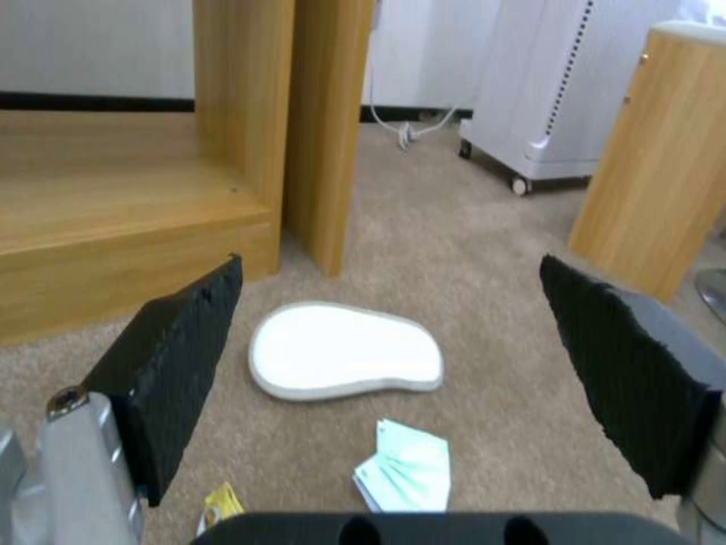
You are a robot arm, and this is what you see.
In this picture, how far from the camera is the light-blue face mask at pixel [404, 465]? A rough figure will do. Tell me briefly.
The distance from the camera to the light-blue face mask at pixel [404, 465] is 41 centimetres.
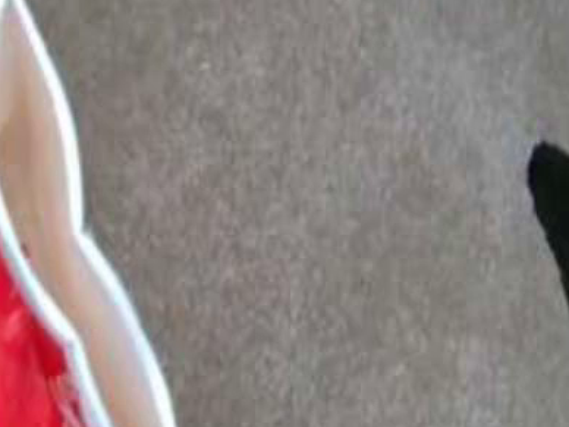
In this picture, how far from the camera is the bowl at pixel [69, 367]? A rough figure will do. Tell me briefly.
The distance from the camera to the bowl at pixel [69, 367] is 21 centimetres.
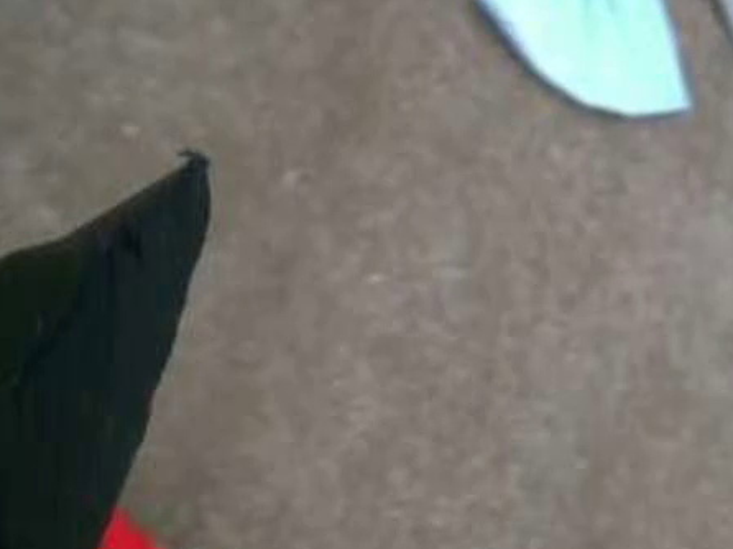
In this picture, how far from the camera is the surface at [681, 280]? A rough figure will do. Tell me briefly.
The distance from the camera to the surface at [681, 280] is 37 centimetres.
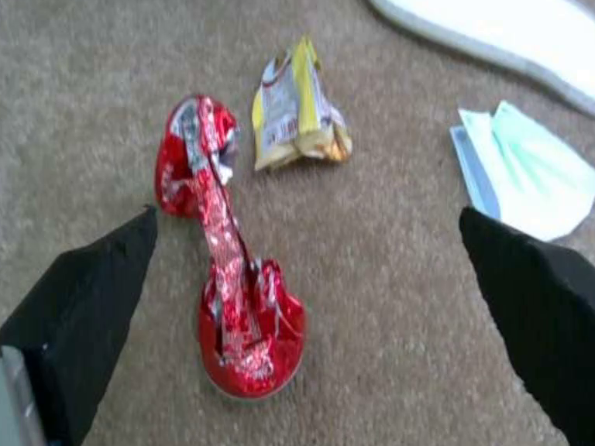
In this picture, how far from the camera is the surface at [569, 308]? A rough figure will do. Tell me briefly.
The distance from the camera to the surface at [569, 308] is 9 centimetres.
